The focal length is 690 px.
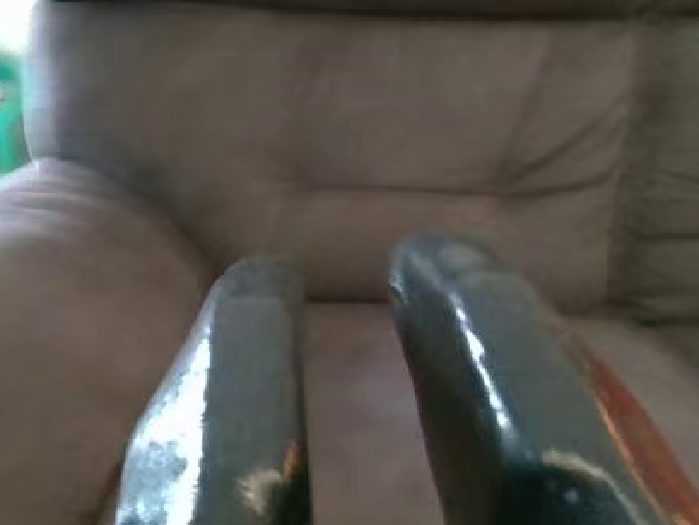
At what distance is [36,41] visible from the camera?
77.7cm

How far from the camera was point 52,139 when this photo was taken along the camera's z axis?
2.539 ft

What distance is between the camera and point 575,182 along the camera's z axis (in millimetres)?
827

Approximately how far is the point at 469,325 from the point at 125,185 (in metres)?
0.74

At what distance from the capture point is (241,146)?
2.499 feet

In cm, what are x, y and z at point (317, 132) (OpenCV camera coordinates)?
(-3.8, -14.5, 76.9)

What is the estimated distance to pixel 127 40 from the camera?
0.76 m

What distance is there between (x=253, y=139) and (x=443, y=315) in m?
0.71

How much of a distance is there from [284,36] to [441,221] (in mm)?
273

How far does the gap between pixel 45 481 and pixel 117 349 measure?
0.484 feet

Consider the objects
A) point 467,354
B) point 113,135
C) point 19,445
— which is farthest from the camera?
point 113,135

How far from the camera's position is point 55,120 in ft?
2.51

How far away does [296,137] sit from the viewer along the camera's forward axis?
767 mm

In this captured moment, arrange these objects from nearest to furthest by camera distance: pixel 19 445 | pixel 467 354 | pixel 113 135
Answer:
pixel 467 354
pixel 19 445
pixel 113 135

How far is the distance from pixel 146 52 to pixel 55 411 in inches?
18.55

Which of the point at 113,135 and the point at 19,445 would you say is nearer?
the point at 19,445

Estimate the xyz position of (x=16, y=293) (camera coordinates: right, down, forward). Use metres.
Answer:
(-0.247, 0.022, 0.485)

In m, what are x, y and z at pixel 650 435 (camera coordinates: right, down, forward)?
(0.029, 0.017, 0.070)

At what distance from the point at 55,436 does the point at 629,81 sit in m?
0.74

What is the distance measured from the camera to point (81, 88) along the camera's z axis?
29.64 inches

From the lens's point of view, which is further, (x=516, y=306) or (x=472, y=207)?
(x=472, y=207)

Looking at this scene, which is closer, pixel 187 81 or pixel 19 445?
pixel 19 445

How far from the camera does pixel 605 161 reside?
0.84 metres
